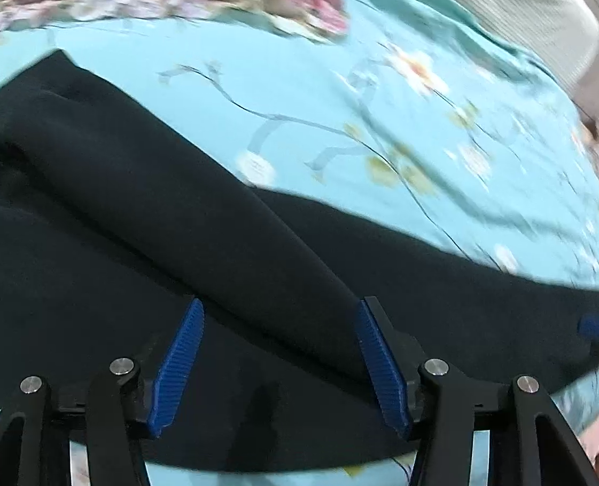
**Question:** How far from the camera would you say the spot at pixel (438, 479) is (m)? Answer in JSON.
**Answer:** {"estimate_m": 0.046}

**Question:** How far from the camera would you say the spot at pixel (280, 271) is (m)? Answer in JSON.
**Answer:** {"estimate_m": 0.170}

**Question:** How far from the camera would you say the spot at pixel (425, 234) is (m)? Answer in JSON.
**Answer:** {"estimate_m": 0.268}

